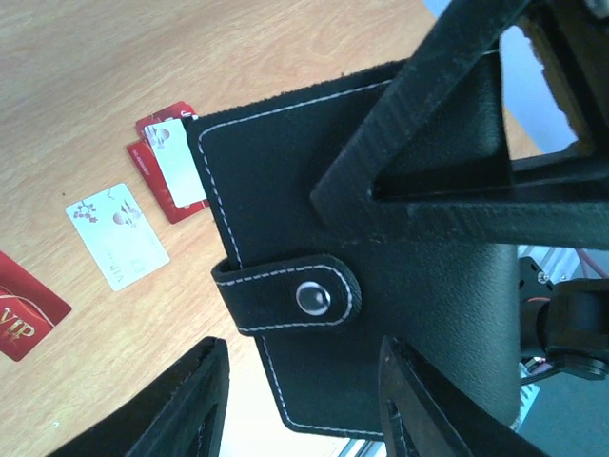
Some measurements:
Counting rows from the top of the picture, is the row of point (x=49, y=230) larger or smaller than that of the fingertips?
smaller
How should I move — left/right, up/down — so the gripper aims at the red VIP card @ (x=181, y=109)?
left: 127 millimetres / up: 14 millimetres
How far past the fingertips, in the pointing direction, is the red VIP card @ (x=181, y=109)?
314 millimetres
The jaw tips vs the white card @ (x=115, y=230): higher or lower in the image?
lower
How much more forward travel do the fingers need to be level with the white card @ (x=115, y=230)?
224 millimetres
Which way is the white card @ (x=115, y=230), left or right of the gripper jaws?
left
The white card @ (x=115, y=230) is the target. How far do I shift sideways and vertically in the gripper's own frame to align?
left: 171 millimetres / down: 77 millimetres
